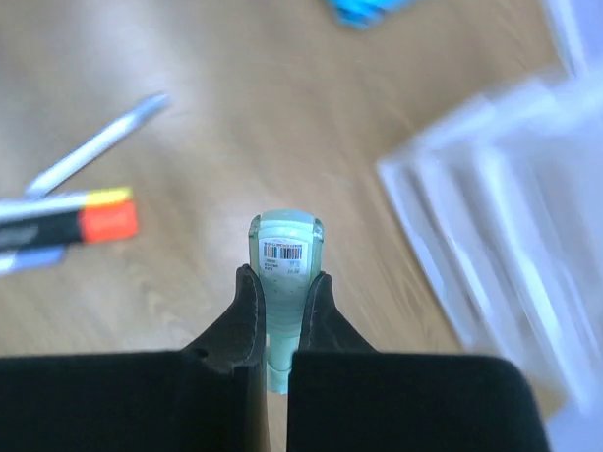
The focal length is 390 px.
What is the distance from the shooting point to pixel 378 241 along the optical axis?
0.391 metres

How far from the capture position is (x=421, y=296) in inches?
16.27

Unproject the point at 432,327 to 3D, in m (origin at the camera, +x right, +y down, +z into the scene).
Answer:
(0.144, 0.112, 0.421)

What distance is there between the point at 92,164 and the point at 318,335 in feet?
0.947

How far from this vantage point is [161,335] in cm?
33.4

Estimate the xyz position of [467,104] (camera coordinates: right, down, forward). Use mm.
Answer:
(179, -131, 412)

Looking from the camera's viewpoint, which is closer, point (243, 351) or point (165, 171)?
point (243, 351)

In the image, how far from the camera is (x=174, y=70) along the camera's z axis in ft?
1.052

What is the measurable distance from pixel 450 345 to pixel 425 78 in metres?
0.292

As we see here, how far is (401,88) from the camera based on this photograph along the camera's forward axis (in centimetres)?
38.6

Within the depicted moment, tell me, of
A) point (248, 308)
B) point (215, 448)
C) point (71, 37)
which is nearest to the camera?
point (215, 448)

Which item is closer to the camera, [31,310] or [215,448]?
[215,448]

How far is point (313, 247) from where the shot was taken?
12.6 centimetres

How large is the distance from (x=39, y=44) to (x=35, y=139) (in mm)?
70

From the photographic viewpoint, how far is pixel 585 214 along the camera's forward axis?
202 mm

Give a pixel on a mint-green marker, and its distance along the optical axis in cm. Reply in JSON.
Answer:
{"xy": [285, 256], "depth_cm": 12.4}

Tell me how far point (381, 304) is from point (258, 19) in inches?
11.61

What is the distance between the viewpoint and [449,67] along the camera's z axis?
0.401 meters
